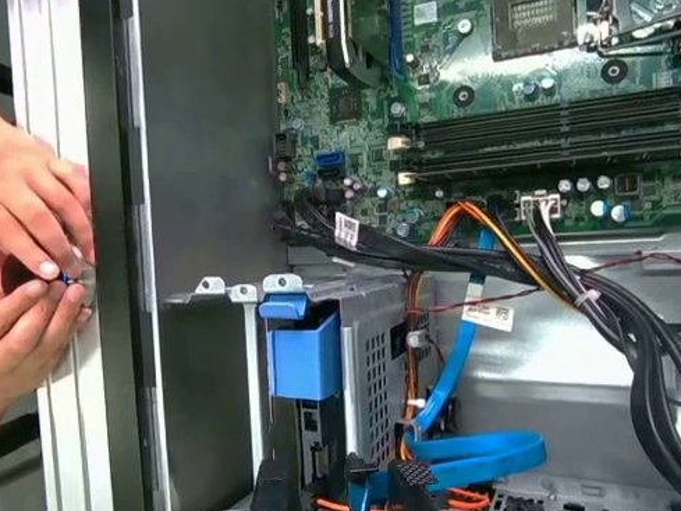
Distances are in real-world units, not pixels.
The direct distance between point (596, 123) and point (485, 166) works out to 5.7 cm.
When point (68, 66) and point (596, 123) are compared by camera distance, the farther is point (68, 66).
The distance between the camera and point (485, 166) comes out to 30.2 cm.
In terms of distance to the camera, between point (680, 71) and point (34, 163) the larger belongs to point (34, 163).
